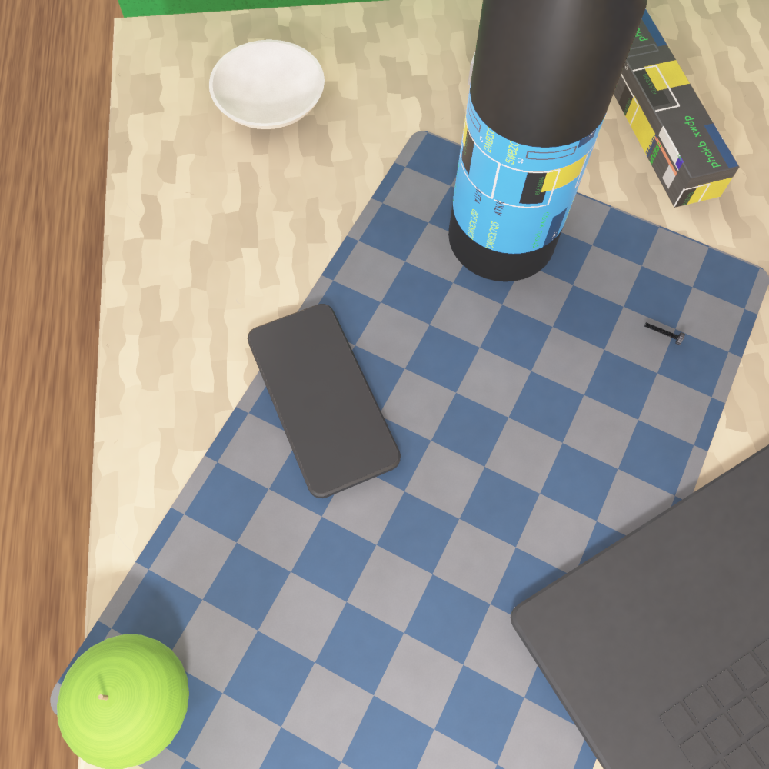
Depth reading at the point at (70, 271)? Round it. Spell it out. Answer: One hundred fifty-one centimetres.
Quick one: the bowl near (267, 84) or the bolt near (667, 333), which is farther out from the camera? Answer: The bowl.
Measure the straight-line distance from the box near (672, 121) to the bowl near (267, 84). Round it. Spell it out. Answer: Thirty-five centimetres.
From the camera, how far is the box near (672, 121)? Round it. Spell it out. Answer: Sixty-three centimetres.
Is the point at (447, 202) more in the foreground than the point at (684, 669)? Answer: No.
